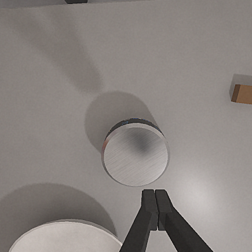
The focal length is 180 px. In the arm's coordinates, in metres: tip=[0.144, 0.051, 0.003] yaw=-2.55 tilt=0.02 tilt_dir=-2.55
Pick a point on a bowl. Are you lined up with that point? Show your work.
Bowl: pixel (65, 244)
Where the gripper would land: (147, 169)
Error right in the image: about -0.122 m
Error up in the image: about -0.154 m
Image right, in the arm's axes = (cos(yaw), sin(yaw)) = (cos(-2.55), sin(-2.55)) = (-0.830, -0.558)
Image up, in the arm's axes = (-sin(yaw), cos(yaw)) = (0.558, -0.830)
Move = error right * image right + error up * image up = -0.122 * (-0.830, -0.558) + (-0.154) * (0.558, -0.830) = (0.015, 0.196) m
Target = tip + move = (0.144, 0.051) + (0.015, 0.196) = (0.159, 0.247) m
Length of the move = sqrt(0.015^2 + 0.196^2) = 0.197 m
Lined up (within 0.02 m)? 0.197 >= 0.02, so no
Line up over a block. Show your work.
Block: pixel (250, 94)
Where the gripper would land: (147, 169)
Error right in the image: about 0.126 m
Error up in the image: about 0.090 m
Image right, in the arm's axes = (cos(yaw), sin(yaw)) = (cos(-2.55), sin(-2.55)) = (-0.830, -0.558)
Image up, in the arm's axes = (-sin(yaw), cos(yaw)) = (0.558, -0.830)
Move = error right * image right + error up * image up = 0.126 * (-0.830, -0.558) + 0.090 * (0.558, -0.830) = (-0.054, -0.145) m
Target = tip + move = (0.144, 0.051) + (-0.054, -0.145) = (0.090, -0.094) m
Length of the move = sqrt((-0.054)^2 + (-0.145)^2) = 0.155 m
Already lined up (within 0.02 m)? 0.155 >= 0.02, so no
